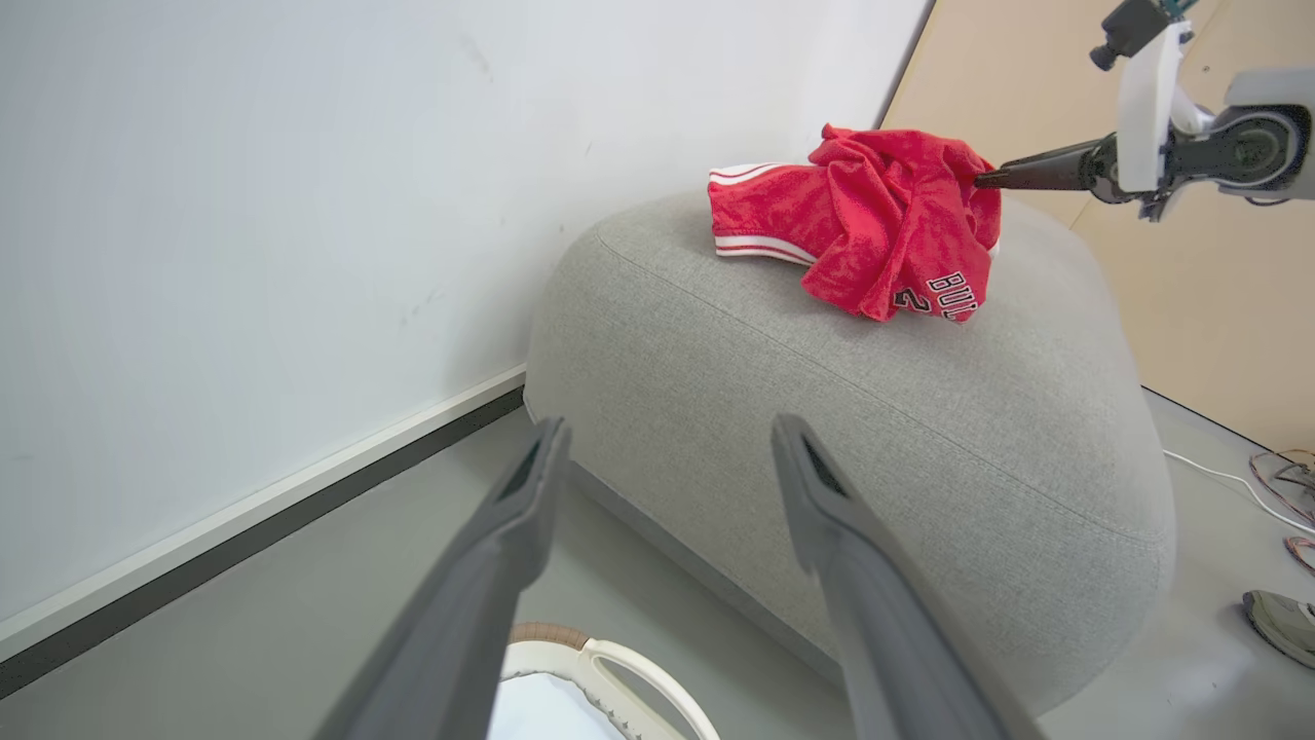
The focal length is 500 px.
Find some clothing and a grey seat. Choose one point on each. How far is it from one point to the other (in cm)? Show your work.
Clothing: pixel (874, 214), depth: about 37.5 cm
Grey seat: pixel (979, 417), depth: about 35.3 cm
Gap in the image plane: about 16.6 cm
Depth gap = 37.5 - 35.3 = 2.2 cm
Total distance = sqrt(gap in the image plane^2 + depth gap^2) = sqrt(16.6^2 + 2.2^2) = 16.7 cm
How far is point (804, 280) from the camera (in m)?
0.387
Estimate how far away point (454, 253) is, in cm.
50.8
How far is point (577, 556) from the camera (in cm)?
57.8
